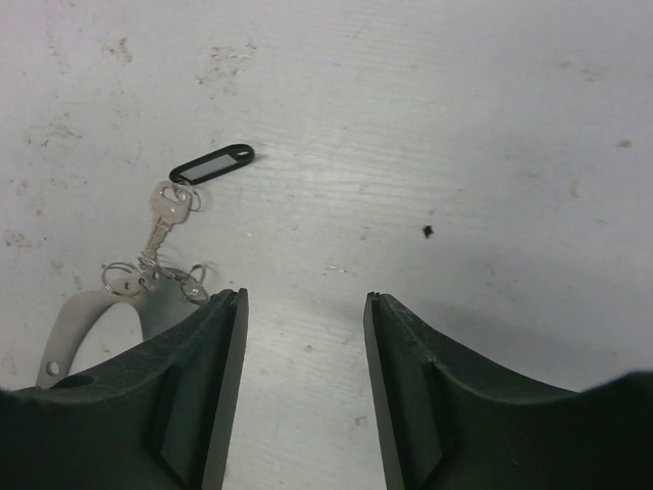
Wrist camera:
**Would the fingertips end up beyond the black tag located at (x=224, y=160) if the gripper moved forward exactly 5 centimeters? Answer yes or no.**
no

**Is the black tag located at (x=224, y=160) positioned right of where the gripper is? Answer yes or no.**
no

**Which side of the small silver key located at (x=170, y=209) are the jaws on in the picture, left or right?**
right

